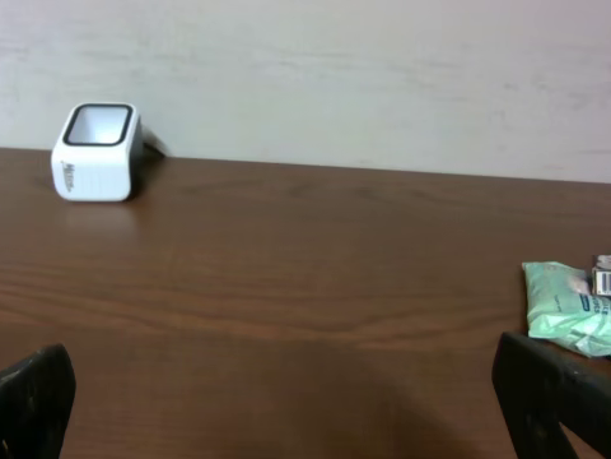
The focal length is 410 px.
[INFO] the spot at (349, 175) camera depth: 59.2 centimeters
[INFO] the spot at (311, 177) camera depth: 57.4 centimeters
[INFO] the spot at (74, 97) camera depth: 53.2 centimeters
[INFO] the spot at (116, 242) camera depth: 40.9 centimeters
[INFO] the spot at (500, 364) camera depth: 9.5 centimeters
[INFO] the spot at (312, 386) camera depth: 28.9 centimeters
